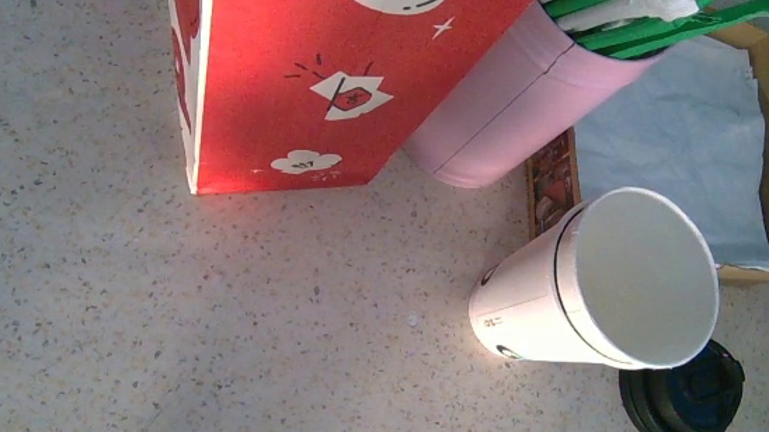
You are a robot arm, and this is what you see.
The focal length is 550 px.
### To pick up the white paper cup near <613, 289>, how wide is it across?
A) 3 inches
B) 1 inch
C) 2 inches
A

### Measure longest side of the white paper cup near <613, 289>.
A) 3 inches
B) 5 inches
B

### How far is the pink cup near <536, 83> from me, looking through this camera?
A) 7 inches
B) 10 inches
B

